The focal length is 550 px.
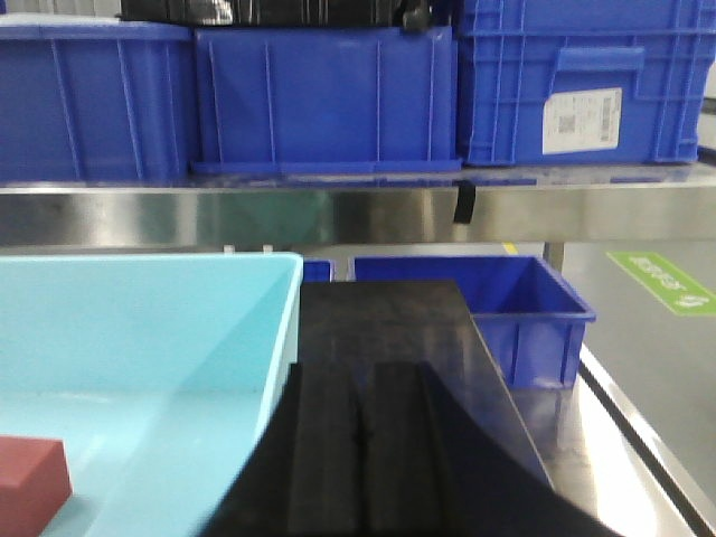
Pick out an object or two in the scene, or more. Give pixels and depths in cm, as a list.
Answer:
- pale turquoise tub (168, 324): 37.9 cm

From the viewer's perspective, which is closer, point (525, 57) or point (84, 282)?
point (84, 282)

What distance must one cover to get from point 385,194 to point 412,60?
23.2 cm

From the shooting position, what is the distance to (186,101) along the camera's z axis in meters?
0.67

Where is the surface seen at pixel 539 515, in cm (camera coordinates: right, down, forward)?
(2.3, 3.3, 7.0)

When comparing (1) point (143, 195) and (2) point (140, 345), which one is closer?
(2) point (140, 345)

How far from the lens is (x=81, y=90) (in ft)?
1.90

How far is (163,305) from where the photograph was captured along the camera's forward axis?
0.38 m

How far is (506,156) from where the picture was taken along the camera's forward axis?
72.9 centimetres

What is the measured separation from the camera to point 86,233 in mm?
562

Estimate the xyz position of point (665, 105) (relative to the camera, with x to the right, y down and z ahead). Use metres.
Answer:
(0.392, -0.184, 0.713)

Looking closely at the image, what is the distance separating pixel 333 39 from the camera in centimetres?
68.6

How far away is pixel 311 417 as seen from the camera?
96 mm

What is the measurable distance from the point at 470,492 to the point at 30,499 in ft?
0.92

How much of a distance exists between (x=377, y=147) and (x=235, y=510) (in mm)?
669

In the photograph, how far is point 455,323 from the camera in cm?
51.2

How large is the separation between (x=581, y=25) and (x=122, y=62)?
1.734 ft

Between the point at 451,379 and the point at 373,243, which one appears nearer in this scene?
the point at 451,379
